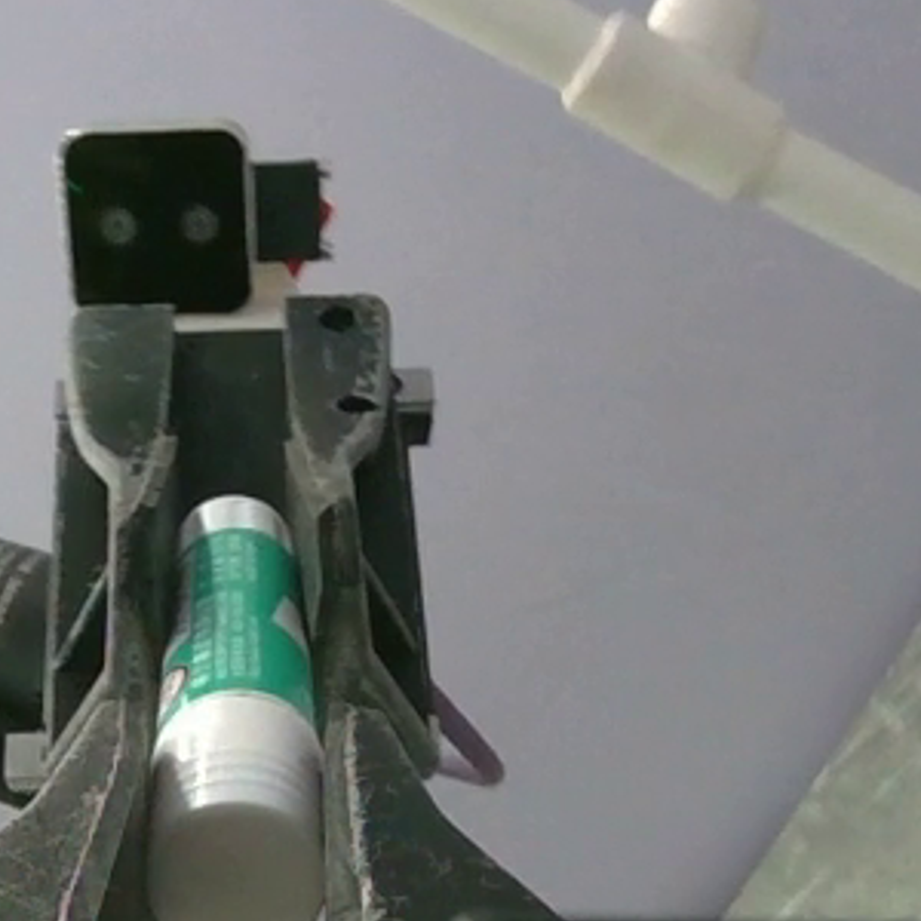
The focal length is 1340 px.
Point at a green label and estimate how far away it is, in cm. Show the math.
Position in the image: (237, 640)
Edge pixels: (178, 624), (301, 626)
Size in pixels = sqrt((301 - 178)**2 + (626 - 624)**2) = 123 px
Real size ~ 1.5 cm
Depth = focal length * real size / size in pixels = 1340 * 1.5 / 123 = 16.3 cm
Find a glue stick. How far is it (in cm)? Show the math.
Position in the image: (237, 756)
Edge pixels: (161, 726), (314, 726)
Size in pixels = 314 - 161 = 153 px
Real size ~ 1.6 cm
Depth = focal length * real size / size in pixels = 1340 * 1.6 / 153 = 14.0 cm
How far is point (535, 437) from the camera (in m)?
0.729
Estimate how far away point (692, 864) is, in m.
0.768
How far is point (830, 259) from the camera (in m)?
0.708
